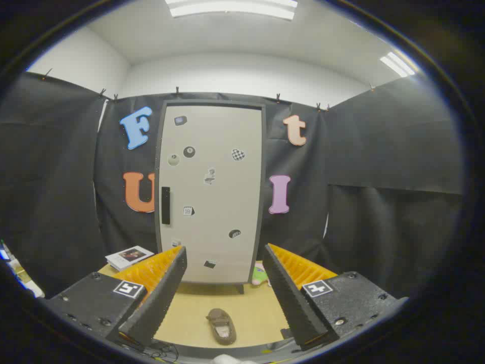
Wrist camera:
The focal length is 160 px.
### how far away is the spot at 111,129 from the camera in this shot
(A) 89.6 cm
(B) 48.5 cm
(A)

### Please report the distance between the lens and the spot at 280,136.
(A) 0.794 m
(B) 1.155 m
(B)

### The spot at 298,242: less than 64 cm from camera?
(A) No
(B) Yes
(A)

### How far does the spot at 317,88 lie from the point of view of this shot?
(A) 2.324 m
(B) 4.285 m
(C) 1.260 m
(C)

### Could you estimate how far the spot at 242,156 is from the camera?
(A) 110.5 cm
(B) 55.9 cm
(B)

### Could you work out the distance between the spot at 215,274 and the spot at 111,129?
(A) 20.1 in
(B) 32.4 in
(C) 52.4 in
(C)

